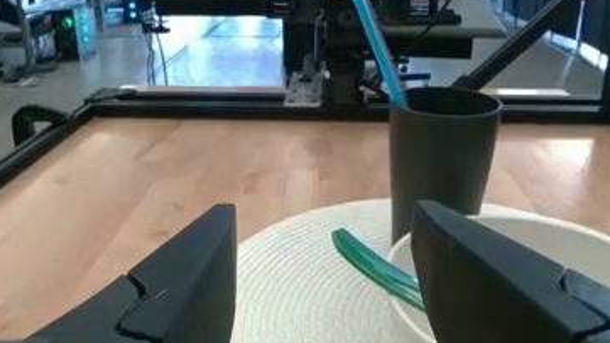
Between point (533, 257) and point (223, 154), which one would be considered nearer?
point (533, 257)

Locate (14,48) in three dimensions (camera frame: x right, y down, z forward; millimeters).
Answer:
(-2571, -1085, 4595)

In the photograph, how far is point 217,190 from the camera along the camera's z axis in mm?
559

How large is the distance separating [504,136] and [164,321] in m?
0.696

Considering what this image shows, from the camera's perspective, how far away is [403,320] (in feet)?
0.886

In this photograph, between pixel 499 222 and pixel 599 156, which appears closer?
pixel 499 222

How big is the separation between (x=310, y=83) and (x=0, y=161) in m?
0.449

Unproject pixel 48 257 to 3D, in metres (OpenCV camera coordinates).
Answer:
(-0.209, 0.070, 0.438)

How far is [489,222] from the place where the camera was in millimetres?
361

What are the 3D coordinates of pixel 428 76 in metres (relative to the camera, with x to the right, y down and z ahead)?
(0.231, -0.180, 1.039)

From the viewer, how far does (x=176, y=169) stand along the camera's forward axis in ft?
1.979

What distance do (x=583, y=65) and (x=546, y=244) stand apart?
3.732 meters

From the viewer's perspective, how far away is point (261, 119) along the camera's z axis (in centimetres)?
76.5

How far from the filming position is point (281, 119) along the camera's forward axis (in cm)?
76.4

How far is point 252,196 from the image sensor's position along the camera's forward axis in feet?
1.783

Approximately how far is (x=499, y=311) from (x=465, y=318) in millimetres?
11

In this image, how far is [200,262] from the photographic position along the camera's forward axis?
79 millimetres

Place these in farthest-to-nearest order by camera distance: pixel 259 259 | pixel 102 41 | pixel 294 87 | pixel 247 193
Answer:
pixel 102 41
pixel 294 87
pixel 247 193
pixel 259 259

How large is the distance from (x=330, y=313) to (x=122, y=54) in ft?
16.223

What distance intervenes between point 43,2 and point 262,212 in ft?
15.876

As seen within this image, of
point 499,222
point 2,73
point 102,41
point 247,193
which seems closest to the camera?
point 499,222

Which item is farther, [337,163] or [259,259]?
[337,163]

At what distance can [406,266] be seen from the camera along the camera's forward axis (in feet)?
1.101
